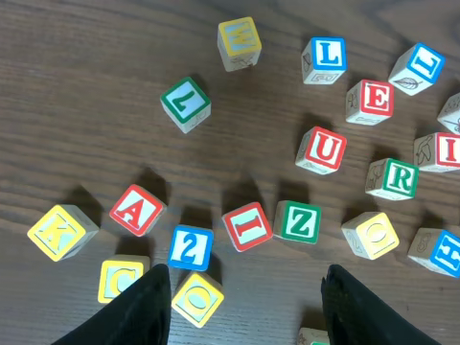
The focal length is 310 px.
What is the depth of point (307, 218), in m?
0.247
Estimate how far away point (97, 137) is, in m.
0.263
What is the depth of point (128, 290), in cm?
7.7
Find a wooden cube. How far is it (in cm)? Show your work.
Position in the image: (239, 44)
Edge pixels: (232, 20), (245, 67)
Size in the image = √((245 - 232)² + (67 - 20)²) = 49 px
Physical size ≈ 4.0 cm
Depth = focal length · physical size / size in the image = 310 · 4.0 / 49 = 25.3 cm
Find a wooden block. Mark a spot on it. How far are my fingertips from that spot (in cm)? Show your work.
Where the fingertips would meet: pixel (241, 283), depth ≈ 9.5 cm
Wooden block: pixel (198, 297), depth ≈ 23.0 cm
Ahead = object depth - fingertip depth = 23.0 - 9.5 = 13.5 cm
Right of the fingertips ≈ -3.3 cm
Down from the fingertips ≈ 5.8 cm
Distance = √(ahead² + right² + down²) = √(13.5² + (-3.3)² + 5.8²) = 15.1 cm
